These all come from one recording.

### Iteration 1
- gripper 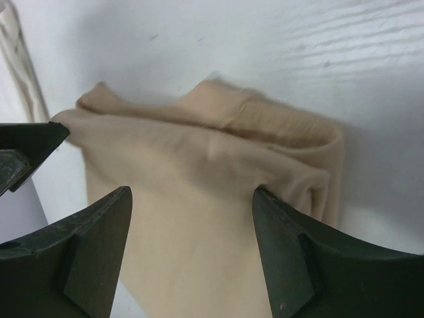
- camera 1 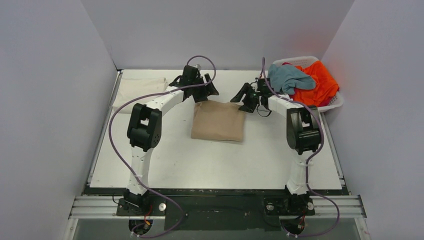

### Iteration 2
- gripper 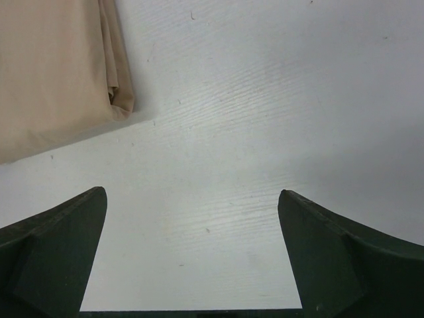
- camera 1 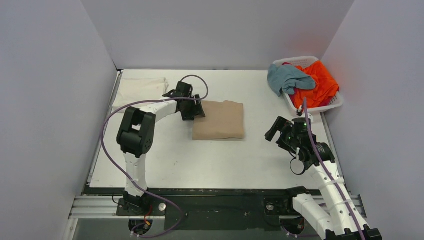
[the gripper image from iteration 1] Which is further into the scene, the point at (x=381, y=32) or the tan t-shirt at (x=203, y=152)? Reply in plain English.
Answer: That would be the tan t-shirt at (x=203, y=152).
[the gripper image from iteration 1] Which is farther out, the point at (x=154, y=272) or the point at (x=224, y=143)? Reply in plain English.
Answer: the point at (x=154, y=272)
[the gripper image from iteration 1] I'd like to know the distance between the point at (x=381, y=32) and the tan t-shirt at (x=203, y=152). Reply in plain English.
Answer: 0.101 m
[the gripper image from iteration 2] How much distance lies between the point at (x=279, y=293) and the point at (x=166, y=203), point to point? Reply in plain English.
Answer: Just about 0.150 m.
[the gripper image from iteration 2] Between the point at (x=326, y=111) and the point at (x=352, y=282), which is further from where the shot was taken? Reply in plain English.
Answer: The point at (x=326, y=111) sits farther back.
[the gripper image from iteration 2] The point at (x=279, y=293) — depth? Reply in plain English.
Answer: Close to 0.293 m.
